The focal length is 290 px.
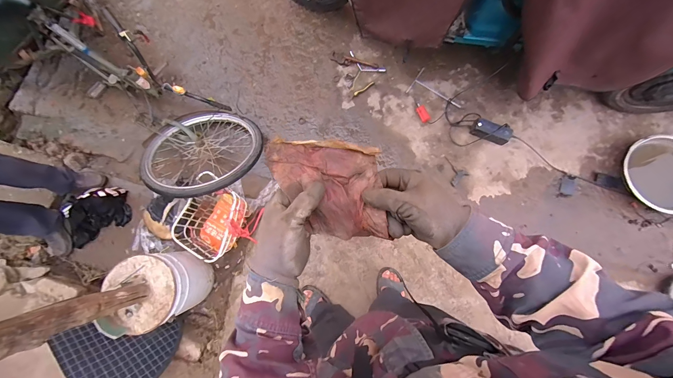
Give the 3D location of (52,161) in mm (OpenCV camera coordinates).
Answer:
(-1543, -151, 1561)

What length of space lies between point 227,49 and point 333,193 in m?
1.63

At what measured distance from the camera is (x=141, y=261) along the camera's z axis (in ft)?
3.60

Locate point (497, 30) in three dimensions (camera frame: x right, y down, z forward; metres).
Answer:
(0.730, -0.720, 1.328)

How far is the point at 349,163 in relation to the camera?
0.38m

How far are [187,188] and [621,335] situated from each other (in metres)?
1.33

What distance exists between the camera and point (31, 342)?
644 millimetres

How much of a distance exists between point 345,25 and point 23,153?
1.92 metres

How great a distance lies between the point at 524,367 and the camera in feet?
0.82

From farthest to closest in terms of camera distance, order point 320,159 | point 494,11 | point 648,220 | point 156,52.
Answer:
1. point 156,52
2. point 648,220
3. point 494,11
4. point 320,159

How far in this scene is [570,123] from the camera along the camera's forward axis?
1.55 m

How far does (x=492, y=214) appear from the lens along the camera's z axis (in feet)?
4.95

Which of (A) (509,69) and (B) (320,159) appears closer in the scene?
(B) (320,159)

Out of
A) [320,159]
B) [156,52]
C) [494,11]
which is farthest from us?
[156,52]

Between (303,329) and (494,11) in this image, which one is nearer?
(303,329)

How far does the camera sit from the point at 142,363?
3.739 feet

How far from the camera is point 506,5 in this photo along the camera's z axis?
3.578 feet

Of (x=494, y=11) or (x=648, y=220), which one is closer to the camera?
(x=494, y=11)

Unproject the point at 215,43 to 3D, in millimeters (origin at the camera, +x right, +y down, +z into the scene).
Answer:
(-692, -833, 1658)

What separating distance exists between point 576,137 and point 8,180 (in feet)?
8.51

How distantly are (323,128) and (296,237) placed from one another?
1345 mm

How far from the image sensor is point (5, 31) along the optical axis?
1.27 metres

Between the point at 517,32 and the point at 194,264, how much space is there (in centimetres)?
172.1
